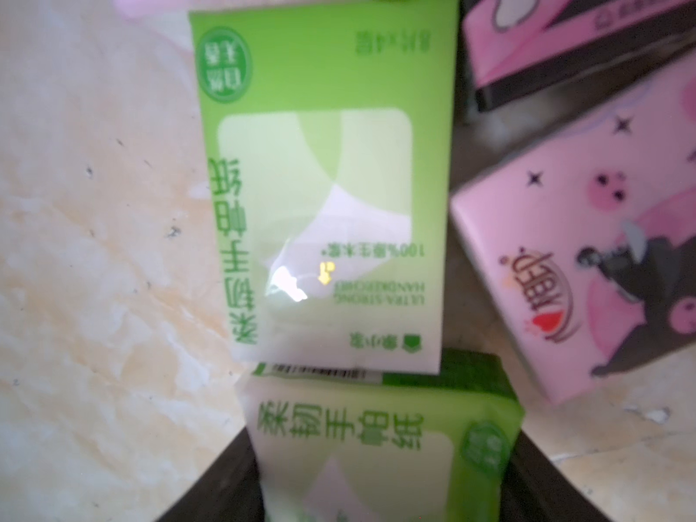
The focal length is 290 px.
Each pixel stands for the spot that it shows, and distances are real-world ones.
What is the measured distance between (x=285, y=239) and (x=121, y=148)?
68mm

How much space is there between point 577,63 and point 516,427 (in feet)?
0.231

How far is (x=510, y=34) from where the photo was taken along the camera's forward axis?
0.050 meters

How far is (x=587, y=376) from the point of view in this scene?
0.196 ft

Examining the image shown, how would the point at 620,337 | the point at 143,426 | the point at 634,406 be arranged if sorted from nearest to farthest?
the point at 620,337 < the point at 634,406 < the point at 143,426

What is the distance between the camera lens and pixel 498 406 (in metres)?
0.062

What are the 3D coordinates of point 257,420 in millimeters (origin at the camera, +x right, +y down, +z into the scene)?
(-21, 35, 72)

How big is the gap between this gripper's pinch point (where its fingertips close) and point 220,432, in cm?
6.0

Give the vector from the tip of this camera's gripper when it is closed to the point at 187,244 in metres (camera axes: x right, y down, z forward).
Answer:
(-0.060, -0.055, 0.003)

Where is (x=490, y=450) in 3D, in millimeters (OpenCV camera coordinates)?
(32, 40, 64)

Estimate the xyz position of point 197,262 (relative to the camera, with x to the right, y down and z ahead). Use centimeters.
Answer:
(-4.8, 0.0, 9.9)

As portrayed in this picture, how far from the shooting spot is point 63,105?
9.4 cm

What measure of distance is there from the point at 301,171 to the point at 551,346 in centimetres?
6.4

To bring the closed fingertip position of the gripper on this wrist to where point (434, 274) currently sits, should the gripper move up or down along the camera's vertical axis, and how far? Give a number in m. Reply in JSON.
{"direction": "up", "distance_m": 0.047}

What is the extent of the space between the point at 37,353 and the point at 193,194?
0.088 m

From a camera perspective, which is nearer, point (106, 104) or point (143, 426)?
point (106, 104)

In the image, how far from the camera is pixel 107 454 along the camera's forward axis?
0.126 metres

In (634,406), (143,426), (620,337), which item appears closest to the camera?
(620,337)

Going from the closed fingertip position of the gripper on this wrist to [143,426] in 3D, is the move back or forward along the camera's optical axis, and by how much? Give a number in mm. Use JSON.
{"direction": "forward", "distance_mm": 24}

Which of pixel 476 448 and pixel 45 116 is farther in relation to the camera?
pixel 45 116

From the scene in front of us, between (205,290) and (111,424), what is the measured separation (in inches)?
2.74

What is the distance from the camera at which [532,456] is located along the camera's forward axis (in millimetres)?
68

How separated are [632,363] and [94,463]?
0.608 feet

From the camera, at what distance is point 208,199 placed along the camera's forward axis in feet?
0.306

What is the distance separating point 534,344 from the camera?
6.1 cm

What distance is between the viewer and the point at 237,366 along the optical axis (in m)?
0.106

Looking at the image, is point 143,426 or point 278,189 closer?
point 278,189
